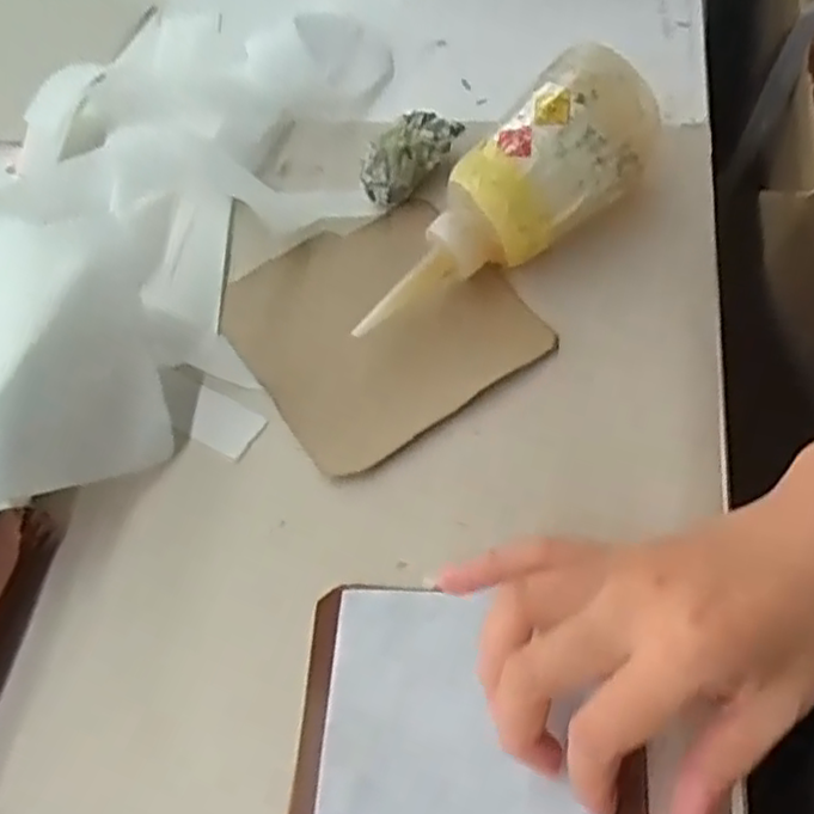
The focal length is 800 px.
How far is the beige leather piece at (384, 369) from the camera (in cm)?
39.5
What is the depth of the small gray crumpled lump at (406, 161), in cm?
41.9
